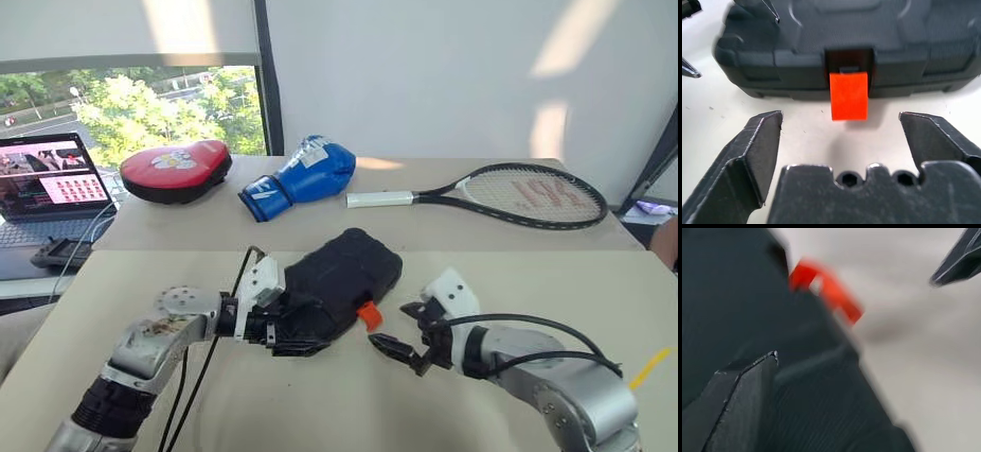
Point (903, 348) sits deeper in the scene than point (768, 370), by 3.6 inches.
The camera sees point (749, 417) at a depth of 3.2 inches.
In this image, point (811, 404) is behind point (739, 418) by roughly 1.6 inches.
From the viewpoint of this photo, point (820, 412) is 4.5 inches away.
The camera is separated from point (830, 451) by 4.2 inches.
